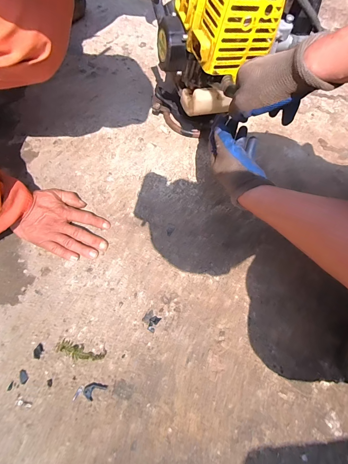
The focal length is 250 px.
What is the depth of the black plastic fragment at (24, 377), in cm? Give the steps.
Opposite edges: (22, 369), (24, 384)
Actual span: about 2.3 cm
Span in pixels = sqrt((24 - 22)^2 + (384 - 369)^2) = 15 px
Depth = focal length * actual span / span in pixels = 250 * 2.3 / 15 = 38.3 cm
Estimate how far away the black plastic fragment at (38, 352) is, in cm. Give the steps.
Opposite edges: (42, 344), (34, 358)
Actual span: about 2.6 cm
Span in pixels = sqrt((42 - 34)^2 + (358 - 344)^2) = 16 px
Depth = focal length * actual span / span in pixels = 250 * 2.6 / 16 = 40.6 cm
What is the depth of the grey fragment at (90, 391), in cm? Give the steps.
Opposite edges: (88, 400), (106, 385)
Actual span: about 3.8 cm
Span in pixels = sqrt((106 - 88)^2 + (400 - 385)^2) = 23 px
Depth = focal length * actual span / span in pixels = 250 * 3.8 / 23 = 41.3 cm
